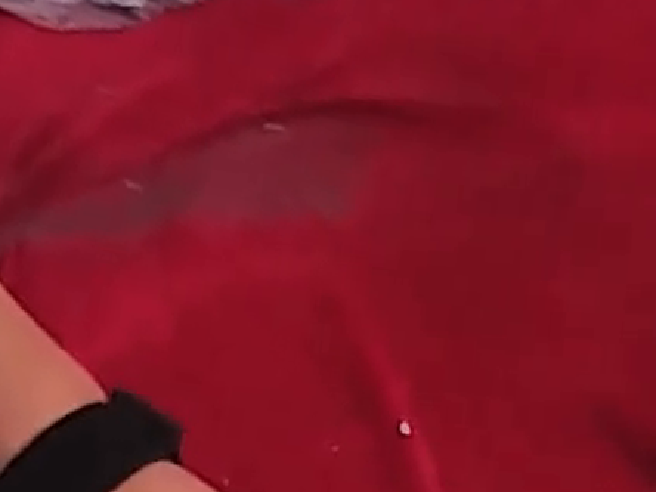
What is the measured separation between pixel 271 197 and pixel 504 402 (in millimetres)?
175

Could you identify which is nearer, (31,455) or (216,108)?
(31,455)

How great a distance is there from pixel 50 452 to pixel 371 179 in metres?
0.395

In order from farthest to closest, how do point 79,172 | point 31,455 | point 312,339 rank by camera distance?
point 79,172, point 312,339, point 31,455

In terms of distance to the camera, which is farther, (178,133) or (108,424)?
(178,133)

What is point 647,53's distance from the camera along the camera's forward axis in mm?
693

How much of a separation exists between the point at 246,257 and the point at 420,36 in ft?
0.625

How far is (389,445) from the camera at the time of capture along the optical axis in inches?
21.53

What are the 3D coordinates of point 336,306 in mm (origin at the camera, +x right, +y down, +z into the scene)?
(5, 32, 623)

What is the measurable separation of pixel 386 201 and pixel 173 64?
0.164m

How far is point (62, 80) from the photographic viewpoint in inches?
28.84

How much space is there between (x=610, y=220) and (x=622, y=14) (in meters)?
0.162

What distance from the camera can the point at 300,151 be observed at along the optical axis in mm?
678

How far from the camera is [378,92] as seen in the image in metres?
0.696

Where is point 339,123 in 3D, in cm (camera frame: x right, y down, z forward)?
(0.7, -7.3, 68.8)

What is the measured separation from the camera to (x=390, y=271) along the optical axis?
24.88 inches

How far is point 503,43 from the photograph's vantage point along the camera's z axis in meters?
0.713

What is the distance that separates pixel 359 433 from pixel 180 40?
0.301m

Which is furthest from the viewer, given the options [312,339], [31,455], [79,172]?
[79,172]

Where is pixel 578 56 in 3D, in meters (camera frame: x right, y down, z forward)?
(0.154, -0.117, 0.695)

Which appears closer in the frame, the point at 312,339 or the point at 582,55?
the point at 312,339

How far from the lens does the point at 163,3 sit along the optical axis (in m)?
0.747

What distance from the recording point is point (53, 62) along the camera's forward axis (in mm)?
741
